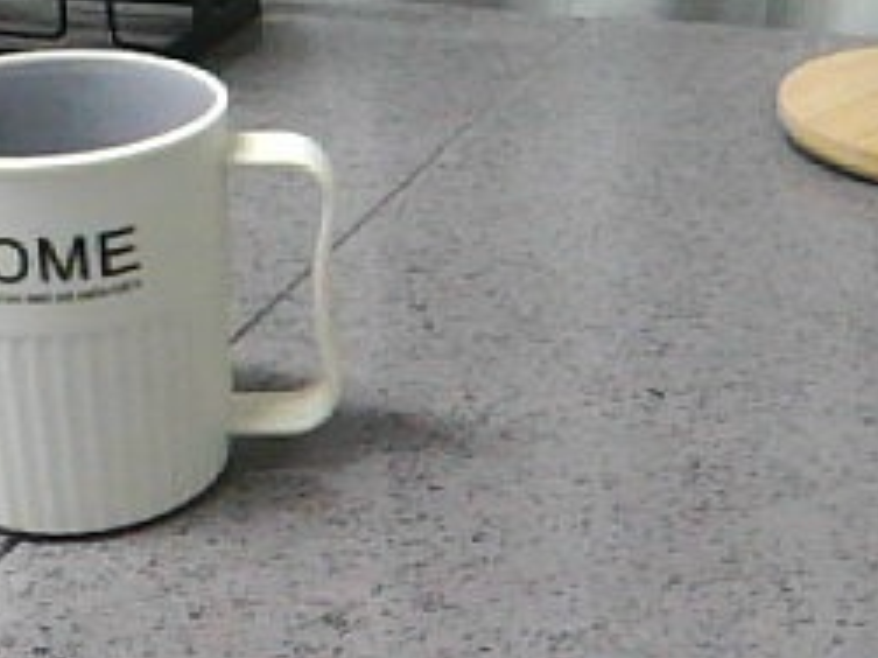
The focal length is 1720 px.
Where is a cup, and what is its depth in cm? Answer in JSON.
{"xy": [57, 215], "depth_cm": 36.3}
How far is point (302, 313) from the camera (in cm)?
51.4
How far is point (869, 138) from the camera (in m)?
0.59
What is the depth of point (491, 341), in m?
0.49
